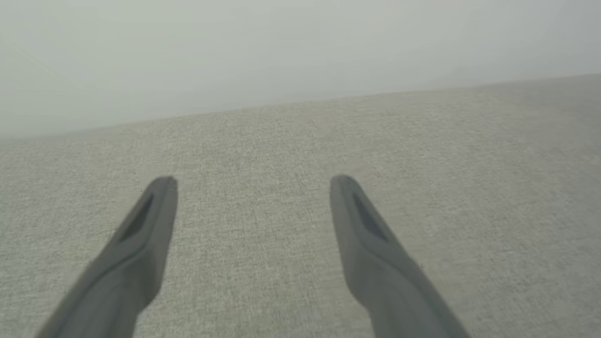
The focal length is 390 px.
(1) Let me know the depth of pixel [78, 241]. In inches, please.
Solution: That's 8.8 inches.
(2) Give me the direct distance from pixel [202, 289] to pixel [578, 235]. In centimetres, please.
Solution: Best guess: 21.2 centimetres.
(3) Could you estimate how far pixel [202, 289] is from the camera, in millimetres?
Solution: Approximately 198 millimetres.
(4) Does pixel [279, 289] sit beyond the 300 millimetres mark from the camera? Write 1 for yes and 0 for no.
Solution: 0
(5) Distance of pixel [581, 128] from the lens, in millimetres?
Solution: 336 millimetres, roughly.
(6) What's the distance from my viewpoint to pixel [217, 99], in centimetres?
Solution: Around 56.8 centimetres.
